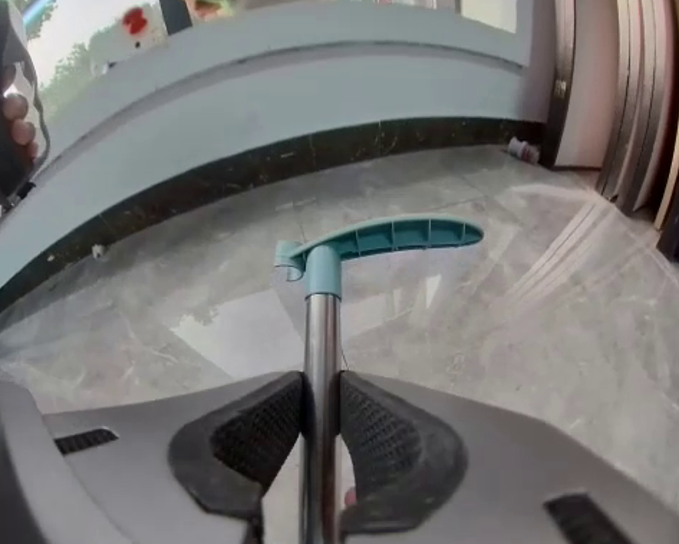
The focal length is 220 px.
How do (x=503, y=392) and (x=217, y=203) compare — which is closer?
(x=503, y=392)

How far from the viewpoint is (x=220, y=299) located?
30.5 centimetres

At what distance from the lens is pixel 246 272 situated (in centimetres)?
33.7

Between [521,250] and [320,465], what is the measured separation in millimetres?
418

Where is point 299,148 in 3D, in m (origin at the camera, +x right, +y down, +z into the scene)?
(-0.097, -0.309, 0.490)

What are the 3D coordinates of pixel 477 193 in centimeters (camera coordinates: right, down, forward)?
(31.1, -17.3, 43.3)

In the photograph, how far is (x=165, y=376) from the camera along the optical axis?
8.94 inches

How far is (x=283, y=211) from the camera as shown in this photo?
43.7 centimetres

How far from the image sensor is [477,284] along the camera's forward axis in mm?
287

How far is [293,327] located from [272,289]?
2.93 inches

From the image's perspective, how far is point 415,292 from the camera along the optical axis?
29.0cm

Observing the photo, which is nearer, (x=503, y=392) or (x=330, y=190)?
(x=503, y=392)

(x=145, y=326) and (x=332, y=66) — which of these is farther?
(x=332, y=66)

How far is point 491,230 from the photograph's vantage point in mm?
355

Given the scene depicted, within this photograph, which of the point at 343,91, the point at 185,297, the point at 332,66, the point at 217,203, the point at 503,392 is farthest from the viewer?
the point at 217,203

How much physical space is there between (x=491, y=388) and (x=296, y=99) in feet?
2.00

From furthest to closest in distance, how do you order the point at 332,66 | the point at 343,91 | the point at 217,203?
the point at 217,203 > the point at 343,91 > the point at 332,66

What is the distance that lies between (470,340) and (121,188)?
758mm

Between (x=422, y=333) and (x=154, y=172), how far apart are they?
2.071 ft

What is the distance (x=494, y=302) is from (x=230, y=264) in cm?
41.4

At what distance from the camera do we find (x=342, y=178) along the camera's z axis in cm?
50.6

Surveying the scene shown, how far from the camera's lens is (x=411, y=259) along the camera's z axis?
32.7 cm

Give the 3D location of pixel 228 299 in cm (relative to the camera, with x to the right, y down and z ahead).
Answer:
(-16.7, 4.3, 30.4)
